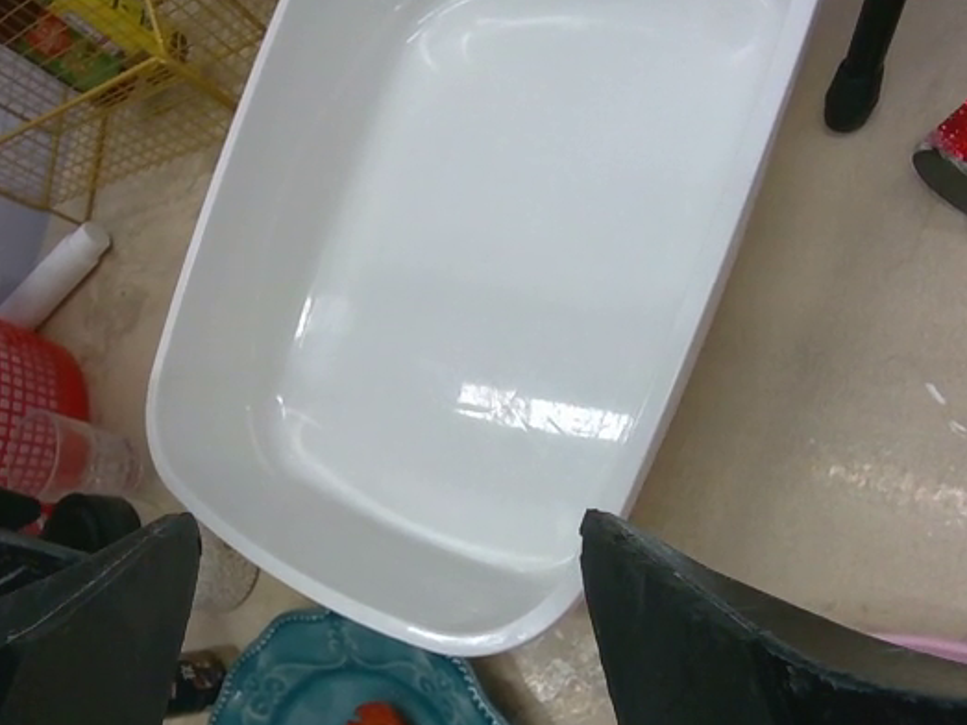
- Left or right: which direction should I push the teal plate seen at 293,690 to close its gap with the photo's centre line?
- right
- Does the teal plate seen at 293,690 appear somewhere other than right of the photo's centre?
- yes
